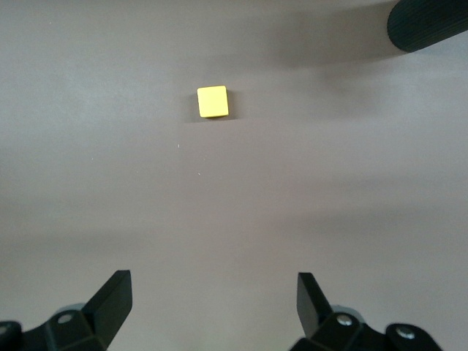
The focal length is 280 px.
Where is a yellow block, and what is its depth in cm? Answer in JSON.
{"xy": [212, 96], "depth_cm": 49.1}
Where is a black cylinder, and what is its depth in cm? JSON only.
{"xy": [420, 23], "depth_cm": 42.3}
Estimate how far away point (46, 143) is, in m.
0.550
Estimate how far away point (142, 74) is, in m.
0.528
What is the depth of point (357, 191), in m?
0.570
